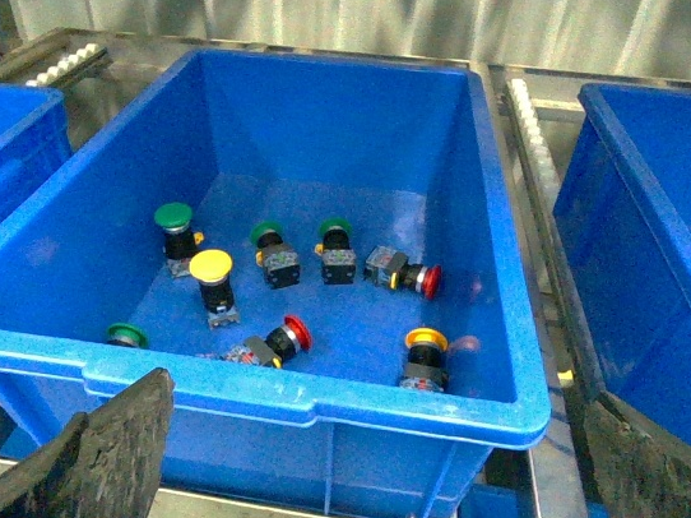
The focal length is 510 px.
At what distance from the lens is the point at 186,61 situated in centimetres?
60.2

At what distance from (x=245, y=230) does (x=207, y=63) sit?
0.732 ft

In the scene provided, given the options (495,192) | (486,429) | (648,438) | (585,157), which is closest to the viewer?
(648,438)

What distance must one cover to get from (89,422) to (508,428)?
0.202m

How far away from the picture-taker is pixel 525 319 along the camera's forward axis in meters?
0.300

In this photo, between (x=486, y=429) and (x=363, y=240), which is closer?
(x=486, y=429)

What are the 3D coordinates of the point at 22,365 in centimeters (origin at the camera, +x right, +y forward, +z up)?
(-16.7, 25.5, -5.5)

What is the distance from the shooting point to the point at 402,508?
344 millimetres

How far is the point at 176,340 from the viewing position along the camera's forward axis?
480 millimetres

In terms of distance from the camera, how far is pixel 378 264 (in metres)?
0.556

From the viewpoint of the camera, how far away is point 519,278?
332 millimetres

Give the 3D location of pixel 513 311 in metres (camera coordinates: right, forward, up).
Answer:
(0.100, 0.305, -0.032)

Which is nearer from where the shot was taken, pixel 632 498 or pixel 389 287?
pixel 632 498

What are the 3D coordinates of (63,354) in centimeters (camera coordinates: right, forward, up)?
(-14.4, 25.3, -4.9)

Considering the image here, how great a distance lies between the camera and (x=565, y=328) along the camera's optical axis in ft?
1.700

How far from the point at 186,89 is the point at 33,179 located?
0.687 ft

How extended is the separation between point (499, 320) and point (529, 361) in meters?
0.043

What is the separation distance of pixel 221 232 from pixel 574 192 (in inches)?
16.83

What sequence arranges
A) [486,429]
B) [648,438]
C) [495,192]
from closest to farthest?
1. [648,438]
2. [486,429]
3. [495,192]

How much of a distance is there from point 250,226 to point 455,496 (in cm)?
42.0

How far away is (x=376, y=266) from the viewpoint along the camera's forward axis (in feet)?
1.821

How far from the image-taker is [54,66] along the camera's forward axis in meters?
0.920

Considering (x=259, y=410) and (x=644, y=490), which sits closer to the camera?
(x=644, y=490)
